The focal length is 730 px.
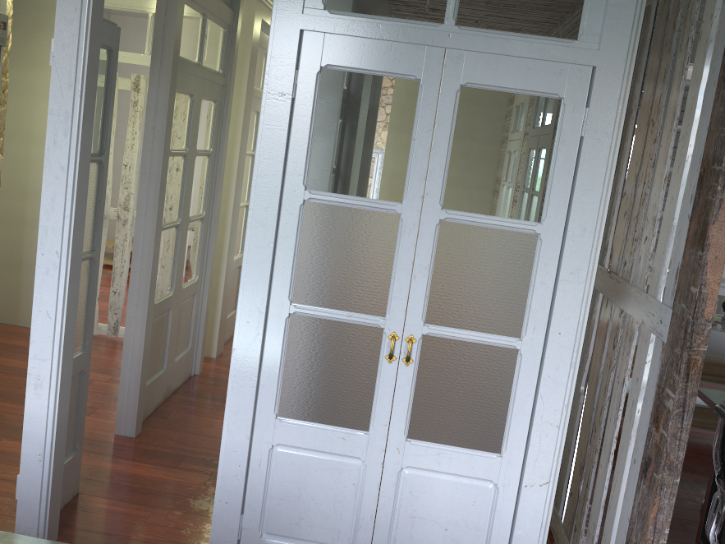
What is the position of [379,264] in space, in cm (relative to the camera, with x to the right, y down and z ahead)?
(6, -3, 269)

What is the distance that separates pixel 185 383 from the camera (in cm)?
512

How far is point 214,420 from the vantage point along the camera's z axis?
4.56m

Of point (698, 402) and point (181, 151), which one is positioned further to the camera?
point (698, 402)

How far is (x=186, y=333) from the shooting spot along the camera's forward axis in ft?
16.6

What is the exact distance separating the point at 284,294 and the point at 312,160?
510mm

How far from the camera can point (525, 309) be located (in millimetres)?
2675

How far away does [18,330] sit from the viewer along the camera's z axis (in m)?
5.74

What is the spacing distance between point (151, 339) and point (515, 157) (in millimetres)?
2636

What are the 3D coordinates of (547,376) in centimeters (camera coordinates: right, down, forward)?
(67, 38, 268)

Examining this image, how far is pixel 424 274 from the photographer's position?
2.67m

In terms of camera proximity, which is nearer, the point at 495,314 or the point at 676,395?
the point at 676,395

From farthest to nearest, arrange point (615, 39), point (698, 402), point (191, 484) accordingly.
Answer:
point (698, 402)
point (191, 484)
point (615, 39)

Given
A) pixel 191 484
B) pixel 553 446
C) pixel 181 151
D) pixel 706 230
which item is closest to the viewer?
pixel 706 230

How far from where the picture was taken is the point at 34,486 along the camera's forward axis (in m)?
2.92

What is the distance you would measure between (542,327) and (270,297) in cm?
101

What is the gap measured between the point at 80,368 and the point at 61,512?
652 millimetres

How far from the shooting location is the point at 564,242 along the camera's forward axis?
2.61 m

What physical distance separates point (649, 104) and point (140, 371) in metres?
2.95

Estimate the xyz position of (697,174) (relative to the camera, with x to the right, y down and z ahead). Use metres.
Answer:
(1.14, -0.33, 2.47)

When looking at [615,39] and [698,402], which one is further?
[698,402]

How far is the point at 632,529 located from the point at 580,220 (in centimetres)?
110

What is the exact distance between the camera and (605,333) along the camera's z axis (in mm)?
3303
